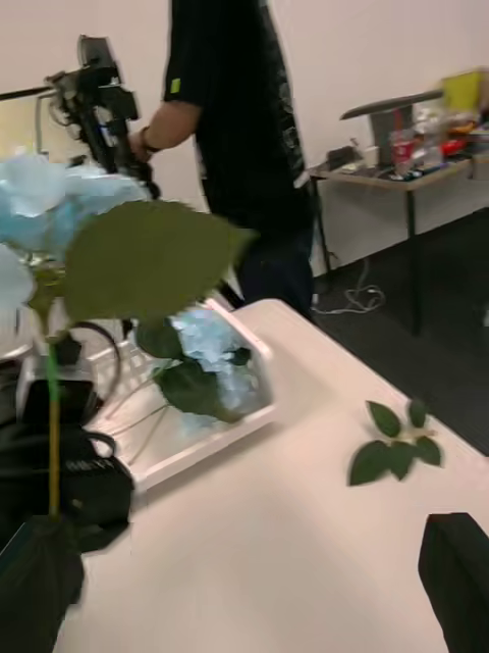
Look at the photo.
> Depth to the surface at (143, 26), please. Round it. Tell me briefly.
Looking through the camera, the surface at (143, 26) is about 166 centimetres away.
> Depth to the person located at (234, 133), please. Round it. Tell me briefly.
Looking through the camera, the person located at (234, 133) is about 92 centimetres away.
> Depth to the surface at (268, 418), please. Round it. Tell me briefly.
Looking through the camera, the surface at (268, 418) is about 60 centimetres away.
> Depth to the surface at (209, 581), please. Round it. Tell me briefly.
Looking through the camera, the surface at (209, 581) is about 45 centimetres away.
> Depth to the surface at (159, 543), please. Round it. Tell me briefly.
Looking through the camera, the surface at (159, 543) is about 51 centimetres away.
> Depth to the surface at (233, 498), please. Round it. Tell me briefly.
Looking through the camera, the surface at (233, 498) is about 53 centimetres away.
